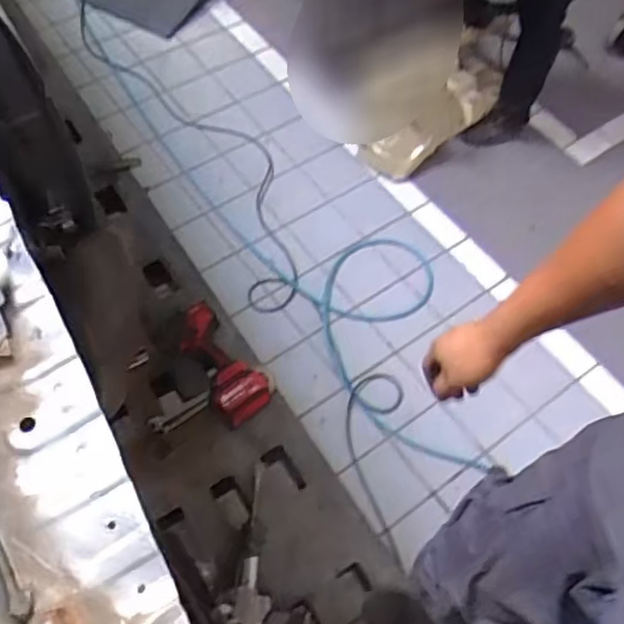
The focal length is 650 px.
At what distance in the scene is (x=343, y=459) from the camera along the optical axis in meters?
2.074

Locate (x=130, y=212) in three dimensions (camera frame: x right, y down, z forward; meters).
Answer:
(-0.545, -0.299, 1.962)

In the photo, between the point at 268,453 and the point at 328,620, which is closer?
the point at 328,620

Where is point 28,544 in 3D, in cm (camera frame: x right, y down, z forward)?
(-15.8, 13.0, 36.6)

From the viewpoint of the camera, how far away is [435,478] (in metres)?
2.088

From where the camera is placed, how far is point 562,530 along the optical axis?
25.61 inches

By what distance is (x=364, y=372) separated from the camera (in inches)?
90.12

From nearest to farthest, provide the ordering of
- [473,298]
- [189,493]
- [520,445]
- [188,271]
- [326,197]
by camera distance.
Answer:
[189,493]
[188,271]
[520,445]
[473,298]
[326,197]

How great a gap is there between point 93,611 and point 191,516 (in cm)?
109.8

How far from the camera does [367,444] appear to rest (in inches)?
83.76

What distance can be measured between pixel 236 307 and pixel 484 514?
1.749m

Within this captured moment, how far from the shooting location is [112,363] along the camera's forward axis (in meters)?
1.062

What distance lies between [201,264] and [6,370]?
2.131 m

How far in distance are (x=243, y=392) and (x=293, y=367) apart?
81.4 centimetres

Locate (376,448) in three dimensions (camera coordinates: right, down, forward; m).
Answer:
(0.211, 0.443, 2.130)

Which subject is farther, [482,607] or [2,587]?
[482,607]

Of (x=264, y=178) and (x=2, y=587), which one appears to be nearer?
(x=2, y=587)

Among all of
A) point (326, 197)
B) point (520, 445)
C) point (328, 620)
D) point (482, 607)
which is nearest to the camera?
point (482, 607)

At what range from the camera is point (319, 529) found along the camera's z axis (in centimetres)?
140.5

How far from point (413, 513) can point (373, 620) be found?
72.7 centimetres

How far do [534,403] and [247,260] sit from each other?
118.2 centimetres

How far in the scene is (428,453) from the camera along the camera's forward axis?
215.1 cm

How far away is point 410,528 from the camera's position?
197.2 cm
